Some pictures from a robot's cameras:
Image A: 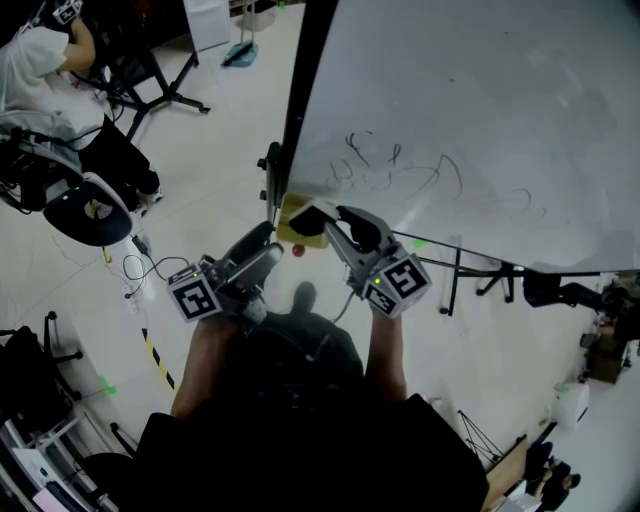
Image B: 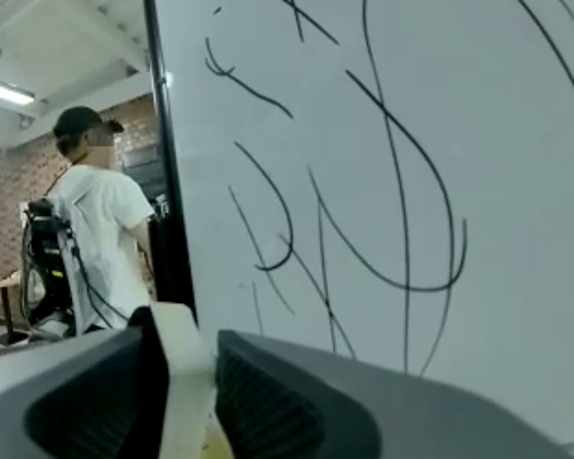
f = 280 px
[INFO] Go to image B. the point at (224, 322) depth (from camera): 0.182 m
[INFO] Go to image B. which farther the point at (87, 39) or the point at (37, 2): the point at (87, 39)
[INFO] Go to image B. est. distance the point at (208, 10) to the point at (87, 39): 2.697 m
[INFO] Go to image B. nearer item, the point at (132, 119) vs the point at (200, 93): the point at (200, 93)
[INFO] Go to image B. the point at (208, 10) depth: 0.144 m
